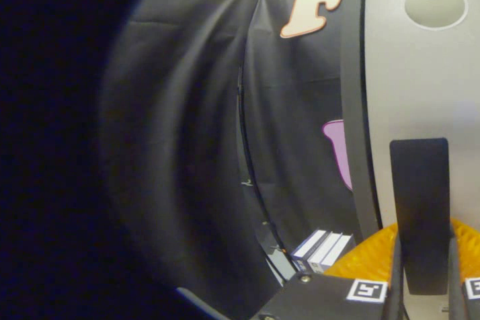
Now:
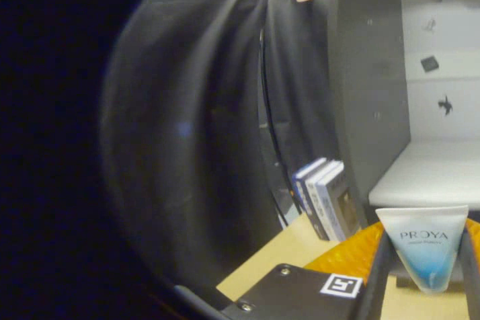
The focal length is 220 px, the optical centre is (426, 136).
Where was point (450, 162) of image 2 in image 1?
hidden
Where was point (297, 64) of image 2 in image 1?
[285, 117]
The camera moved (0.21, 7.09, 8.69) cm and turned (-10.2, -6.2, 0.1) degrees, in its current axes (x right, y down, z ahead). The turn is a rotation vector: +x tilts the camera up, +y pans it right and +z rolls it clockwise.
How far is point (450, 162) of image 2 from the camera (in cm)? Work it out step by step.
Match in image 1: hidden, so can't triangulate
Depth ≈ 35.0 cm
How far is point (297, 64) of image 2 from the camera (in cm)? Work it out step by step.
Match in image 1: (285, 117)
Lens distortion: too large to triangulate
Depth ≈ 58.6 cm
